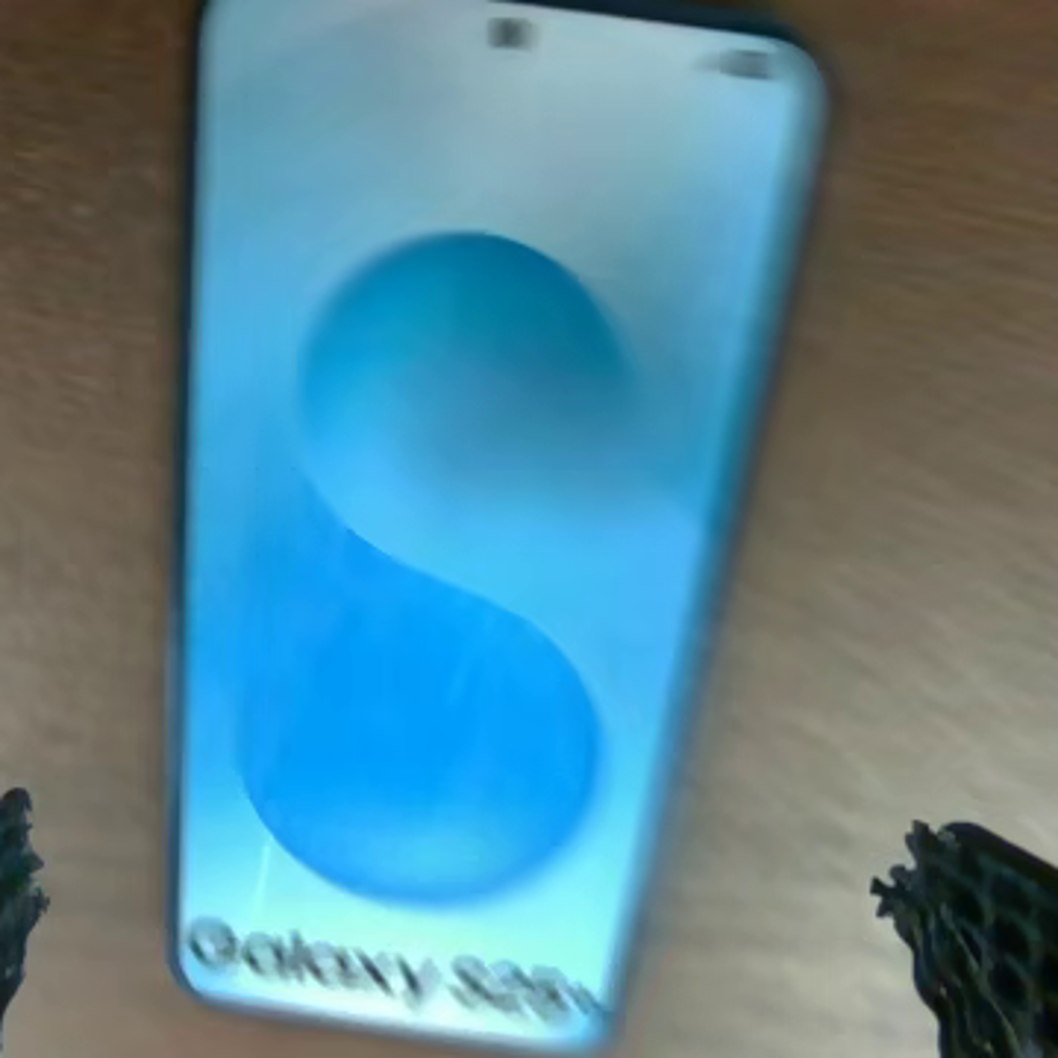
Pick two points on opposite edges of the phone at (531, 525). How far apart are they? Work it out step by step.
Real span ≈ 8.0 cm
Edges: (184, 505), (729, 537)
Span in the image = √((729 − 184)² + (537 − 505)²) = 546 px
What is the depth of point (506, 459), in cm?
13.4
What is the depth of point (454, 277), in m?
0.126
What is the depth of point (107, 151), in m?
0.126
